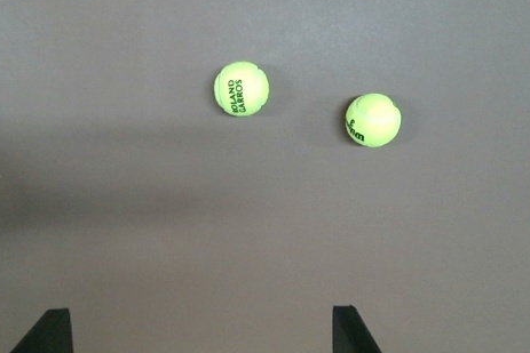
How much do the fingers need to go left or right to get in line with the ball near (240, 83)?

right by 26 millimetres

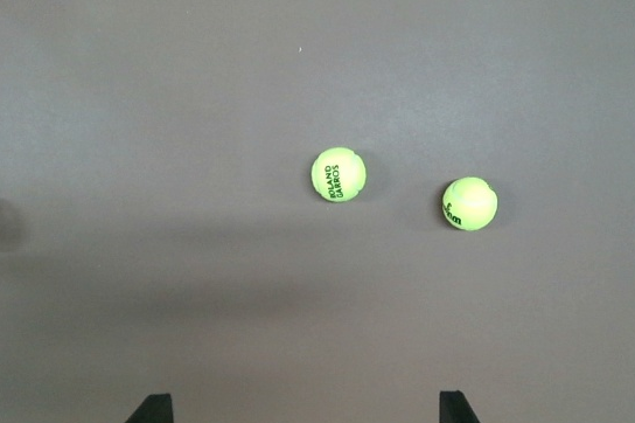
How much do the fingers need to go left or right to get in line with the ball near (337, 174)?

right by 16 millimetres

